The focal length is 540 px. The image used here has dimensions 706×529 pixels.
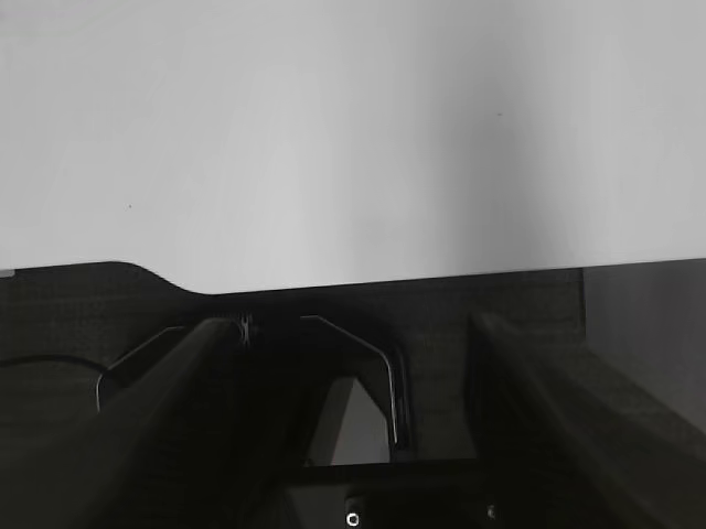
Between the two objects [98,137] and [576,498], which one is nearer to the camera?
[576,498]

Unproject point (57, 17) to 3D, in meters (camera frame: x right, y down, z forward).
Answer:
(-0.185, -0.142, 0.339)

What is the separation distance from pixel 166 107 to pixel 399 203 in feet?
0.509

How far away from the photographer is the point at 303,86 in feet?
1.060

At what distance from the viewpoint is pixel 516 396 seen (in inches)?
3.51

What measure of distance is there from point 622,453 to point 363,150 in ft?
0.874

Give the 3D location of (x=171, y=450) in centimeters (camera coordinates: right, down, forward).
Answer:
(-2.8, 3.2, 8.3)

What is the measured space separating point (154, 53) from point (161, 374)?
0.291m

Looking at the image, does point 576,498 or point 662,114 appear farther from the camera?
point 662,114

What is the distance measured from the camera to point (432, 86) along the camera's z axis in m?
0.314

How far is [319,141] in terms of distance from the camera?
0.324 metres

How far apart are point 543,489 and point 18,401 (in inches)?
39.23

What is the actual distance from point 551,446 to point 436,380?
772 millimetres

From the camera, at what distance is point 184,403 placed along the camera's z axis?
0.292 ft

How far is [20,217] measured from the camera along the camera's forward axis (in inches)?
13.68

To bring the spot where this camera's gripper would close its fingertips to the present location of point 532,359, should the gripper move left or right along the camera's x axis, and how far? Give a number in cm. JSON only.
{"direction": "right", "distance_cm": 3.2}

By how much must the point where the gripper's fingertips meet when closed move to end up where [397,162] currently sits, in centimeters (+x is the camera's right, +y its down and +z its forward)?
(2.6, -7.4, 19.8)

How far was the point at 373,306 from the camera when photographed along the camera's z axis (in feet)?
2.660

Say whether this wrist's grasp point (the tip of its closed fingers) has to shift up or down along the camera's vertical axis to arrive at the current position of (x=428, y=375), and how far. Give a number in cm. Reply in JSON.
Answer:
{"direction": "down", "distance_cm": 17.2}

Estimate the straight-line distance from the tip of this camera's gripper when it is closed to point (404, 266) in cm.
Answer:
20.4

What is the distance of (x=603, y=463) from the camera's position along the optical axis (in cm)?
6.7

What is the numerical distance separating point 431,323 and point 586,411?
0.742 meters

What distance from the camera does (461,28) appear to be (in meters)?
0.311

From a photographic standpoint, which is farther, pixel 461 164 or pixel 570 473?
pixel 461 164

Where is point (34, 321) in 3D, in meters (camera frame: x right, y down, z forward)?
(-0.499, 0.119, 0.849)
